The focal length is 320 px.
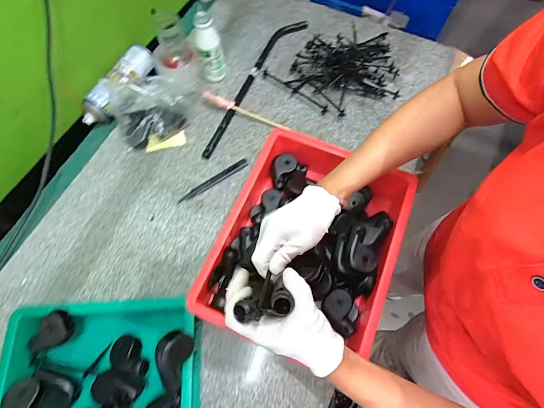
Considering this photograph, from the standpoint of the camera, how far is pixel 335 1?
1.512 meters

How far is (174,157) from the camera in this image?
637 millimetres

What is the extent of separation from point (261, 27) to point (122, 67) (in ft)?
1.103

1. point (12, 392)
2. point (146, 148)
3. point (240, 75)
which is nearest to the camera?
point (12, 392)

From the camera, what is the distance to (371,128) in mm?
660

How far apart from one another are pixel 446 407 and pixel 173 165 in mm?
561

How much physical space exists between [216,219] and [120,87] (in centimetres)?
29.7

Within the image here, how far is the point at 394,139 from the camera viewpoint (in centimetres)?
37.6

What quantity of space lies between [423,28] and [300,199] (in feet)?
4.627

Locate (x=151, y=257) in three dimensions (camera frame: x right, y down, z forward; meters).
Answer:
(-0.214, 0.095, 0.565)

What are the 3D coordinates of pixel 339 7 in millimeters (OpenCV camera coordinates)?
(327, -950, 1539)

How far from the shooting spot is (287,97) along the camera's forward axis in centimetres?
68.9

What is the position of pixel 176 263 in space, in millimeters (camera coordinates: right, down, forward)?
(-168, 105, 561)

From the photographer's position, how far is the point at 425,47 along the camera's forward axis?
0.721 m

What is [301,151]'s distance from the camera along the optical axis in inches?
22.80

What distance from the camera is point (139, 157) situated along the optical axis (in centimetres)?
63.9

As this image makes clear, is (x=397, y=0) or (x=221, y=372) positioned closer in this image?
(x=221, y=372)

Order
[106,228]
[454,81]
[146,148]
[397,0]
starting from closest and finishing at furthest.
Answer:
[454,81] → [106,228] → [146,148] → [397,0]

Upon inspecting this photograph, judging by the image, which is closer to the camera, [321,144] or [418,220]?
[321,144]

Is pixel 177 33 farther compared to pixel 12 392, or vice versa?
pixel 177 33

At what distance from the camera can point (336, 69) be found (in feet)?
2.175

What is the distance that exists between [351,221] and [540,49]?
13.02 inches

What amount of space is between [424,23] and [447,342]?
55.53 inches
